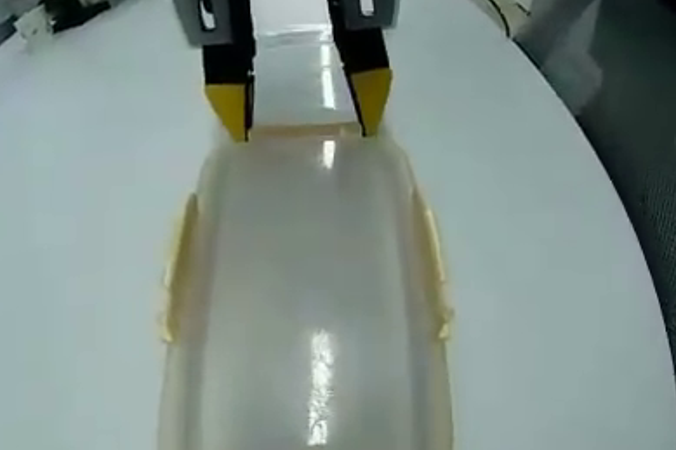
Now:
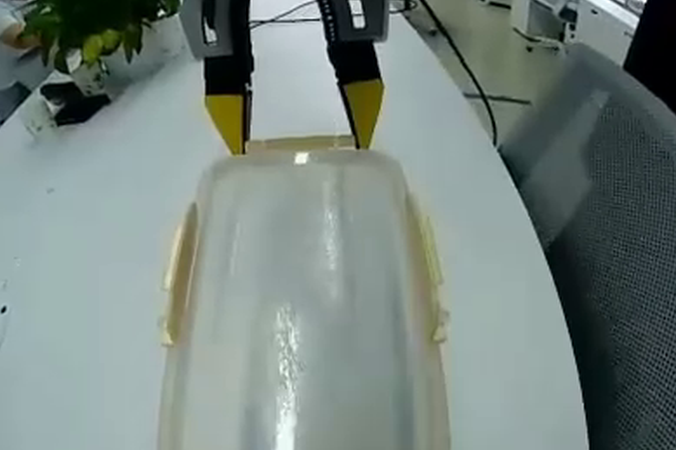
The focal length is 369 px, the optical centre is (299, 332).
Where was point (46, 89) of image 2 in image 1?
[45, 1]
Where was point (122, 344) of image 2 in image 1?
[102, 156]
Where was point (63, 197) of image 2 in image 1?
[55, 72]
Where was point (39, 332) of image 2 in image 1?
[7, 174]
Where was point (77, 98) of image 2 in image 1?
[76, 8]
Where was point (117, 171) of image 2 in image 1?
[116, 42]
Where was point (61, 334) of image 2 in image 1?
[32, 167]
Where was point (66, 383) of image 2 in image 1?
[27, 208]
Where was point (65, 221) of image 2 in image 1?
[54, 85]
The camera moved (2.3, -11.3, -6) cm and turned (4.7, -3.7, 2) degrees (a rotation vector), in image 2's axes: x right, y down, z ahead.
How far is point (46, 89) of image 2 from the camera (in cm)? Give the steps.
Same point in image 1: (45, 1)
Lens distortion: too large to triangulate
Depth by eye ≈ 55.5 cm
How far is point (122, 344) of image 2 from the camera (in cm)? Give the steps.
Same point in image 1: (102, 156)
Lens distortion: too large to triangulate
Depth by eye ≈ 29.2 cm
